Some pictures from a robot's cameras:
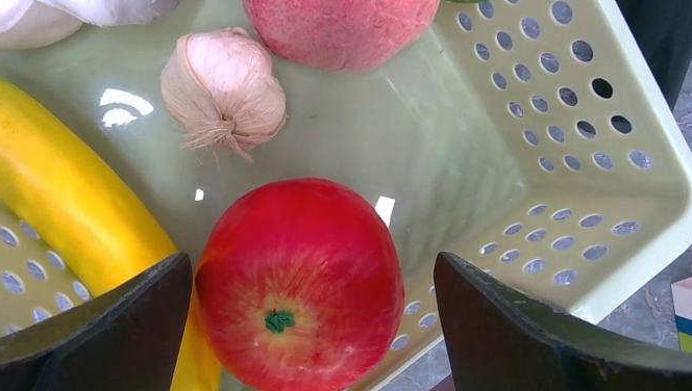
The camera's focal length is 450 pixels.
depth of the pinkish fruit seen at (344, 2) roughly 0.148 m
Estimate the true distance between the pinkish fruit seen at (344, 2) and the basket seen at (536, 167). roughly 0.122 m
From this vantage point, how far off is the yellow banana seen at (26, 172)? roughly 0.144 m
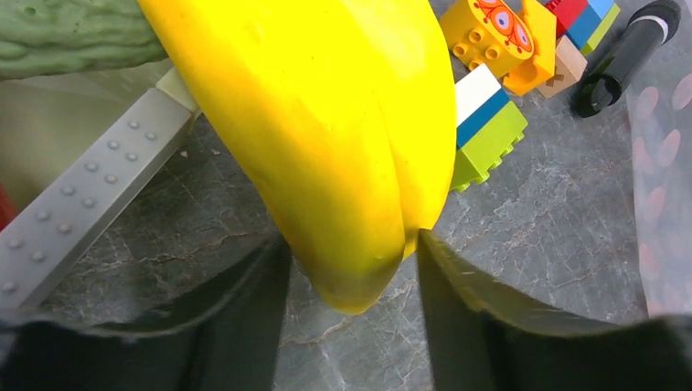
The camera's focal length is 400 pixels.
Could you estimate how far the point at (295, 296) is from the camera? roughly 0.092 m
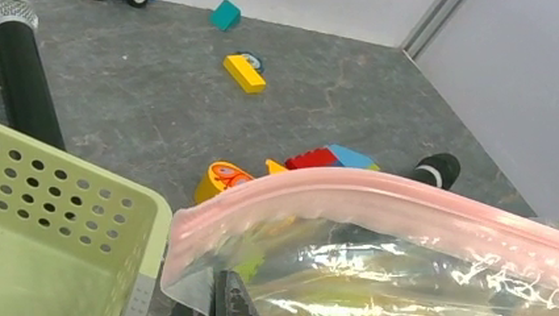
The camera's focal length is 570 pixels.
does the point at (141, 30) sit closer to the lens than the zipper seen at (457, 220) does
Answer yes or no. no
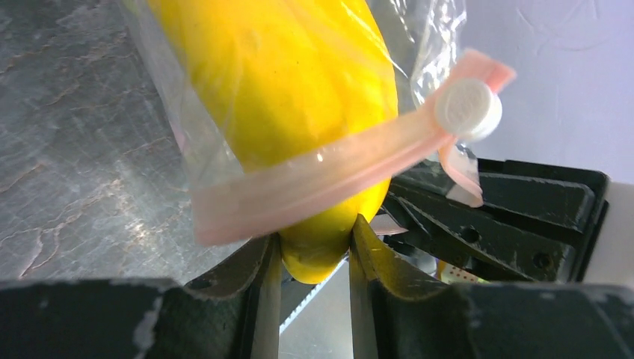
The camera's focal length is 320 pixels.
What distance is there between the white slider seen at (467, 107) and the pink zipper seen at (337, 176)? roughly 0.062 m
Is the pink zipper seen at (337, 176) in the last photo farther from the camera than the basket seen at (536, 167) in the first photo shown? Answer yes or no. no
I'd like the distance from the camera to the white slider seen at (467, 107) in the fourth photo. roughly 0.129 m
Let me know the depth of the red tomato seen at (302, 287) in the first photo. roughly 0.129 m
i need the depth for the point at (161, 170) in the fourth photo roughly 0.260 m
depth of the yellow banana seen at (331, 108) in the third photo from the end roughly 0.086 m
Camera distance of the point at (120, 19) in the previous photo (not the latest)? roughly 0.633 m
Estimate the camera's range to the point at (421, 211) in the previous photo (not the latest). roughly 0.149 m
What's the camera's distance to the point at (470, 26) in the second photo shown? roughly 0.257 m
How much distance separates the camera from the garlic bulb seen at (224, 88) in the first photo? roughly 0.152 m
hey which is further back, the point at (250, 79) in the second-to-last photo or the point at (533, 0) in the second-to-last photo the point at (533, 0) in the second-to-last photo
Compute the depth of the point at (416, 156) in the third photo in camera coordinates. roughly 0.755 m
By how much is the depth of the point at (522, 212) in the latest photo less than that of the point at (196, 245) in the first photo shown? 0.036 m
